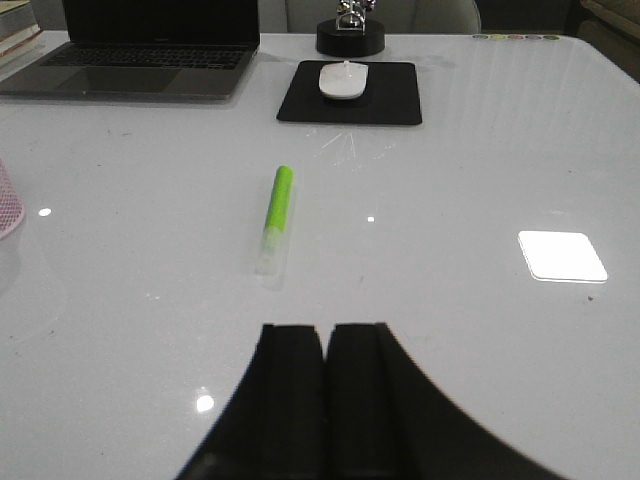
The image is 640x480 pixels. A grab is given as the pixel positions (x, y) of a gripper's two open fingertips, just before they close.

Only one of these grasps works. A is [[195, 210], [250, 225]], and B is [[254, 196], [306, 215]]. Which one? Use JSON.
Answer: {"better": "B", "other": "misses"}

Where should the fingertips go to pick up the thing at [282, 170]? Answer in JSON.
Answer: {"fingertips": [[258, 203], [301, 205]]}

